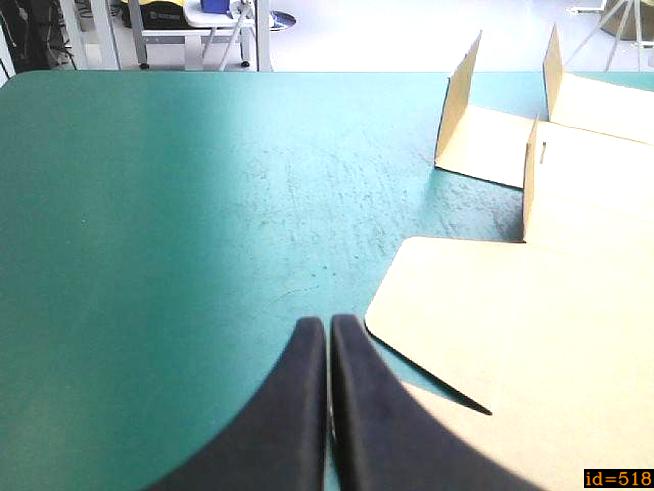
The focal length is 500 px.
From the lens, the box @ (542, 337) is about 14.4 in away.
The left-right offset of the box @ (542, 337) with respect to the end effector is 6.2 in to the right.
